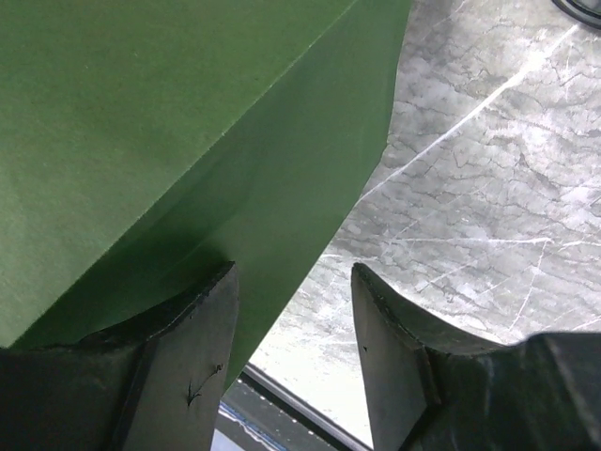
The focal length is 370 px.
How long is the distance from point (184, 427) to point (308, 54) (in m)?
0.107

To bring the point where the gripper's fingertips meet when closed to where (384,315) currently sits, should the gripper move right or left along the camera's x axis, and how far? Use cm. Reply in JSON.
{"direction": "right", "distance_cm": 2.4}

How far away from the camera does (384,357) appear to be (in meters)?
0.084

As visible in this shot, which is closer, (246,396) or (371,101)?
(371,101)

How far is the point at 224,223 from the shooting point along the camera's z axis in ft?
0.403

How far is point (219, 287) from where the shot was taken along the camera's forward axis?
11.5cm

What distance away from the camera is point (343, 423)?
0.359 metres

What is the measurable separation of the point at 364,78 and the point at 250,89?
0.230 feet

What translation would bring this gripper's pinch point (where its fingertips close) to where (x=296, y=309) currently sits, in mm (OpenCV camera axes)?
(-5, 57, 176)

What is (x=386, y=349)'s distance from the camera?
0.268 ft

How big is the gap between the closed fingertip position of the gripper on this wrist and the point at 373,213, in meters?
0.118

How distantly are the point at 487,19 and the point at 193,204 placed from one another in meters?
0.174

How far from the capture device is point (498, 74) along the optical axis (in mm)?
189

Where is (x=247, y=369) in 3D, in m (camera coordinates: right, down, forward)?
(-0.065, 0.157, 0.395)

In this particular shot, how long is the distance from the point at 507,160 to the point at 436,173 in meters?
0.039

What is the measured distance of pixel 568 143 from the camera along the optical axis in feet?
0.614

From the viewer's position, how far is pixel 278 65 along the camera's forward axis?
108 mm

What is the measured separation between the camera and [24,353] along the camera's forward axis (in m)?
0.041

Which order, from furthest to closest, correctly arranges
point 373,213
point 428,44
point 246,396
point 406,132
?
point 246,396
point 373,213
point 406,132
point 428,44

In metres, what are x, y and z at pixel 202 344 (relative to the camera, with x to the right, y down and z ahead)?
(-0.028, 0.032, 0.098)

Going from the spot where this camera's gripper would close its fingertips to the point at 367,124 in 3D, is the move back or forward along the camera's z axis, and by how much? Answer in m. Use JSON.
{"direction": "forward", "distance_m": 0.038}

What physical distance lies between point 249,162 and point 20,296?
0.225ft

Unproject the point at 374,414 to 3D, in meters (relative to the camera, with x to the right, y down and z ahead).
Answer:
(0.018, 0.051, 0.098)

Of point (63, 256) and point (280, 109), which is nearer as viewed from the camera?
point (63, 256)

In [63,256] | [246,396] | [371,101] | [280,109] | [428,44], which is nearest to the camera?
[63,256]

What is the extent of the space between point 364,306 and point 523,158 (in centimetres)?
14.5

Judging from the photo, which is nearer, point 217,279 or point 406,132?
point 217,279
